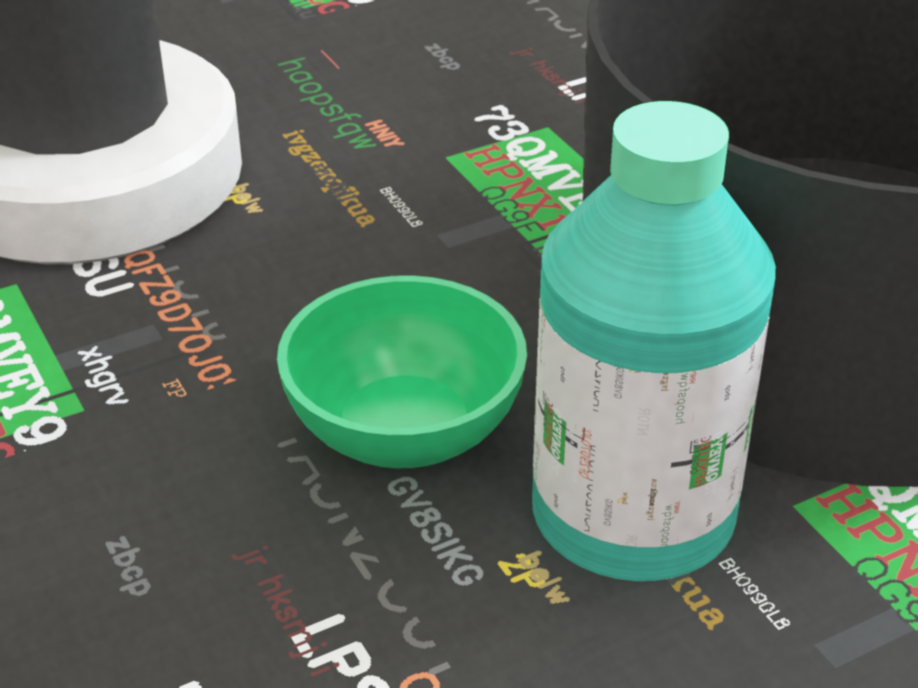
Of the two, the bottle at (649, 354) and the bowl at (402, 368), which one is farther back?
1) the bowl
2) the bottle
1) the bowl
Please verify whether the lens is less than 130 cm from the spot at pixel (218, 55).
1) No
2) Yes
2) Yes
Give the depth of the spot at pixel (442, 442) relative to the camera.
1) 47.9 cm
2) 25.9 cm
3) 88.6 cm
4) 14.0 cm
1) 47.9 cm
Please identify which of the spot at pixel (645, 367) and the spot at pixel (843, 40) is nearest the camera.
1) the spot at pixel (843, 40)
2) the spot at pixel (645, 367)
2) the spot at pixel (645, 367)
Give the 3D distance separating the bottle at (649, 354) and the bowl at (402, 368).
1) 14.4 cm
2) 21.1 cm
1) 14.4 cm
What's the camera depth reading for the spot at pixel (505, 649)?
1) 29.3 cm
2) 45.0 cm
2) 45.0 cm
